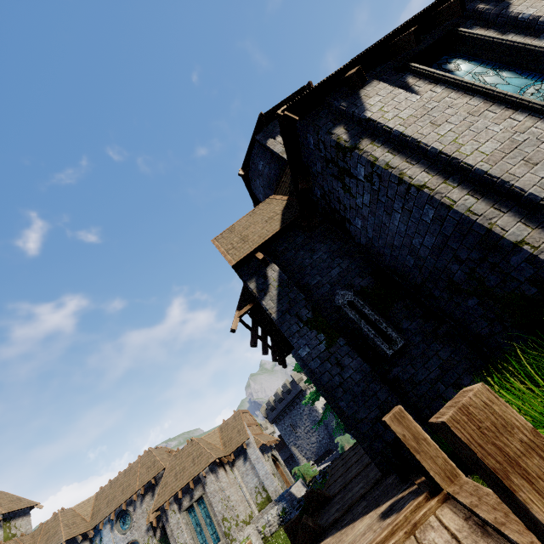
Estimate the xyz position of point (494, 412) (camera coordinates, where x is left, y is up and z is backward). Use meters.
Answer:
(-1.24, -0.78, -1.51)

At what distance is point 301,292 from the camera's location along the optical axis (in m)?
7.04

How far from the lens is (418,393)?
5.56 m

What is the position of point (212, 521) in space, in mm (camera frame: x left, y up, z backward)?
(4914, -20751, -22625)

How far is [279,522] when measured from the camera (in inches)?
861

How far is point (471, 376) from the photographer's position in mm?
5473

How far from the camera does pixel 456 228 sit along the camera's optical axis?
4.16 metres

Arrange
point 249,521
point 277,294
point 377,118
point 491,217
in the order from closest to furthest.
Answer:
point 491,217 → point 377,118 → point 277,294 → point 249,521

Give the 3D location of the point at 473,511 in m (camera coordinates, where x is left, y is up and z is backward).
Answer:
(-2.07, -2.47, -2.80)

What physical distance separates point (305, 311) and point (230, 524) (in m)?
25.1

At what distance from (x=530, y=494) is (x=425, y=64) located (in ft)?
24.6

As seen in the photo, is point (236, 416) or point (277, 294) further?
point (236, 416)

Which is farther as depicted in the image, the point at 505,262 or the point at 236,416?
the point at 236,416

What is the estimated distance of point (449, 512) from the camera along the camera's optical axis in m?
3.28

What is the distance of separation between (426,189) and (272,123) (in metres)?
10.0

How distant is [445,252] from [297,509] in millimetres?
18905

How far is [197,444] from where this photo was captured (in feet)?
86.9

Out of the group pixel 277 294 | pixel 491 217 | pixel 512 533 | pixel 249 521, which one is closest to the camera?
pixel 512 533

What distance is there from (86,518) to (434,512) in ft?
128

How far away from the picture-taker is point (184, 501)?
77.9 feet

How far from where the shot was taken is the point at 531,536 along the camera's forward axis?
2.01 metres

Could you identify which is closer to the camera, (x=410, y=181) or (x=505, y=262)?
(x=505, y=262)

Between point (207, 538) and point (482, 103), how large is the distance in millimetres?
31319
